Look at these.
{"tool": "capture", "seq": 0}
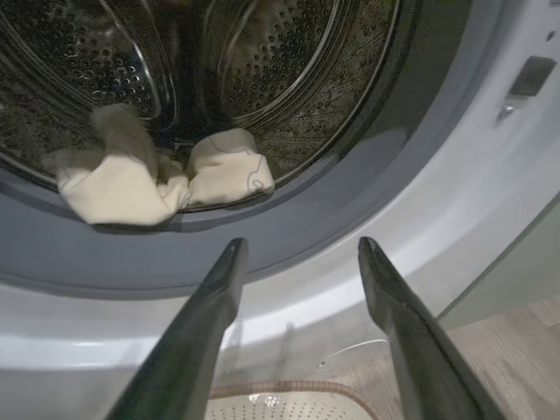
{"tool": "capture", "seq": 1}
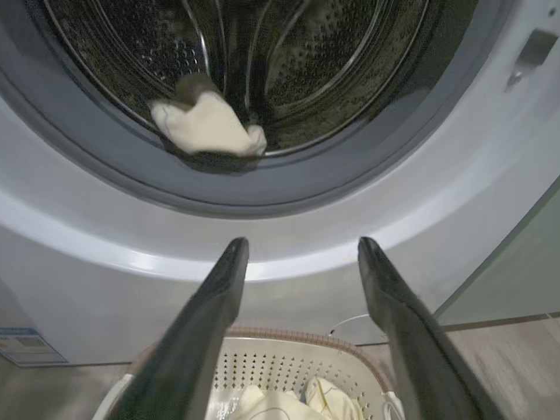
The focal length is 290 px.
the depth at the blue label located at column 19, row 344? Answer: 38.5 centimeters
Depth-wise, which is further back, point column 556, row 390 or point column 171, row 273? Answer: point column 556, row 390
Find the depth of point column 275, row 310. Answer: 35.8 centimeters
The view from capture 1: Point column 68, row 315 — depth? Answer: 33.5 centimeters
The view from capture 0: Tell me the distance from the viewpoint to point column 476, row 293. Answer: 37.6 centimeters
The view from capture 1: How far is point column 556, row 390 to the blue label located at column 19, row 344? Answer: 89.2 centimeters
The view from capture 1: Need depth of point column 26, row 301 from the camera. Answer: 30.9 centimeters
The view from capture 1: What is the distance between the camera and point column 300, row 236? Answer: 29.7 centimeters
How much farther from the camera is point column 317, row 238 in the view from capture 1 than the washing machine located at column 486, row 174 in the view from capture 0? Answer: 10.2 centimeters
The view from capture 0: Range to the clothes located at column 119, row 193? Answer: 23.8 centimeters
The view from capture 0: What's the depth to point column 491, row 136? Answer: 18.0 centimeters
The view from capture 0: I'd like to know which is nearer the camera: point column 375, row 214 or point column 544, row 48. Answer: point column 544, row 48
